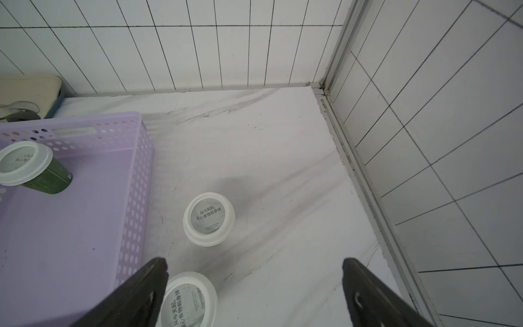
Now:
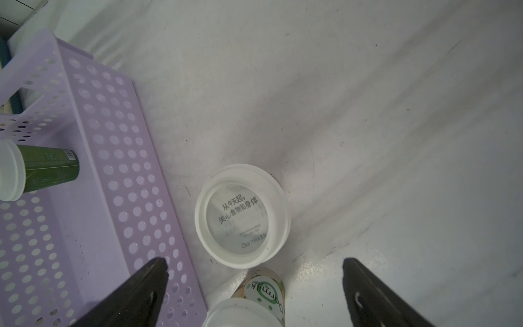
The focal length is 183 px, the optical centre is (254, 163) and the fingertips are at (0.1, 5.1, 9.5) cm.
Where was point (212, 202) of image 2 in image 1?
[195, 208]
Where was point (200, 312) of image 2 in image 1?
out of view
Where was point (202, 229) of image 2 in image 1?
[188, 220]
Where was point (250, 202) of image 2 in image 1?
[216, 210]
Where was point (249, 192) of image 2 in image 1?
[218, 204]
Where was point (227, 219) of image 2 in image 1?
[200, 219]
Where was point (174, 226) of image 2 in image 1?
[141, 239]
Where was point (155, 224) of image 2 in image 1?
[136, 230]
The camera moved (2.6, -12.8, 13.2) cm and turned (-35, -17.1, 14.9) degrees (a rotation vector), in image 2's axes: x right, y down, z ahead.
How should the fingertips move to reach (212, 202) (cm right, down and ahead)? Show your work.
Same point in image 1: (195, 208)
Lens distortion: small
Without the rotation = (195, 208) rotated by (35, 17.1, -14.9) degrees = (250, 100)
Shift in y = 100 − 202 = -102 px
Pixels from centre = 100 − 163 = -63 px
Depth = (focal length × move down − pixels from centre × move ahead) ÷ shift = (183 × (-12.8) − (-63) × 13.2) ÷ (-102) = (-2342.4 − (-831.6)) ÷ (-102) = -1510.8 ÷ (-102) = 14.8 cm
Right of the camera ≈ -3.4 cm
Down from the camera ≈ 3.0 cm
From the fingertips = (right, down, depth) − fingertips = (-3.4, 3.0, 14.8) − (0.1, 5.1, 9.5) = (-3.5, -2.1, 5.3) cm
Between the fingers? no
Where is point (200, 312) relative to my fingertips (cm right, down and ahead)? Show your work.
Same point in image 1: out of view, so can't triangulate
Estimated depth ≈ 22.0 cm
Right of the camera ≈ -6.5 cm
Down from the camera ≈ 16.8 cm
From the fingertips = (right, down, depth) − fingertips = (-6.5, 16.8, 22.0) − (0.1, 5.1, 9.5) = (-6.6, 11.7, 12.5) cm
Between the fingers? no
